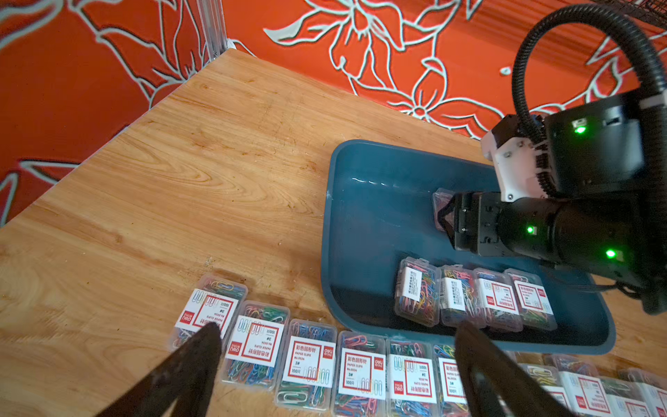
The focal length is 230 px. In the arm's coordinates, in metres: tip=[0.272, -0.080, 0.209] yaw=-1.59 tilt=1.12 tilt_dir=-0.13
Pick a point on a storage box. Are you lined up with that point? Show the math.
Storage box: pixel (364, 224)
Spot straight below the gripper: (297, 364)
Error right in the image ≈ 0.087 m
Error up in the image ≈ 0.171 m
Image right, in the arm's axes = (cos(yaw), sin(yaw)) = (cos(-1.59), sin(-1.59)) = (-0.019, -1.000)
Image up, in the arm's axes = (-sin(yaw), cos(yaw)) = (1.000, -0.019)
Move = error right · image right + error up · image up = 0.087 · (-0.019, -1.000) + 0.171 · (1.000, -0.019) = (0.169, -0.090) m
Goal = tip + move = (0.272, -0.080) + (0.169, -0.090) = (0.441, -0.170) m
Length of the move = √(0.169² + (-0.090)²) = 0.191 m
Lined up (within 0.02 m)? 0.191 ≥ 0.02, so no
